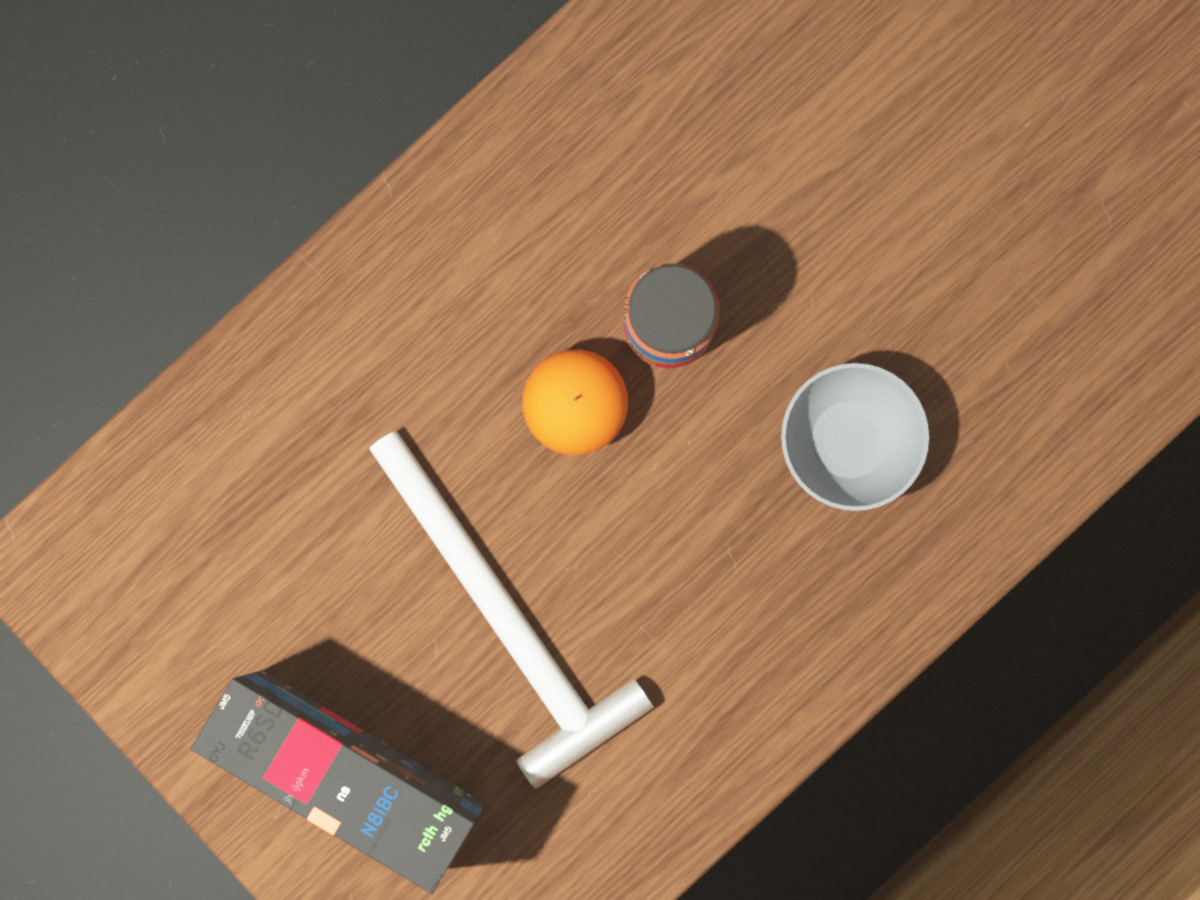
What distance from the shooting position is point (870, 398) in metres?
2.154

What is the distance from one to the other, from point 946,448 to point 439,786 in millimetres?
470

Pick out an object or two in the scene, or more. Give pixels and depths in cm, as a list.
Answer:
- bowl [855, 437]: 215.8 cm
- box [338, 777]: 198.2 cm

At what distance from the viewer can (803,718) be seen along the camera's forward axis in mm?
2153

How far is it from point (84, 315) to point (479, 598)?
3.353ft

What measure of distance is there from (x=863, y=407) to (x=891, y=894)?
88.4 cm

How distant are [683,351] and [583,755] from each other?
329 mm

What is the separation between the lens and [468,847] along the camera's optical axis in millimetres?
2149

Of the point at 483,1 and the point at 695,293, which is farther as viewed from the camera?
the point at 483,1

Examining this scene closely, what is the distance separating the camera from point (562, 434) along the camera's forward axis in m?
2.097

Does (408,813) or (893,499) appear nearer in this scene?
(408,813)

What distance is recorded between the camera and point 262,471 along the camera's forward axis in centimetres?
216.3

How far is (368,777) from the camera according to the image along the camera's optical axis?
1982 mm

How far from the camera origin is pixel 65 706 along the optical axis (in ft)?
9.808

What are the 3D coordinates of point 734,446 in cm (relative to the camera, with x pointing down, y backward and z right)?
(-0.3, -216.2, 10.4)

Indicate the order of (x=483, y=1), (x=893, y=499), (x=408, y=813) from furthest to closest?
(x=483, y=1) → (x=893, y=499) → (x=408, y=813)

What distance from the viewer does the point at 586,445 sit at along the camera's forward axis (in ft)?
6.909

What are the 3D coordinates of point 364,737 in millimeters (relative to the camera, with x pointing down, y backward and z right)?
(217, -2109, -178)
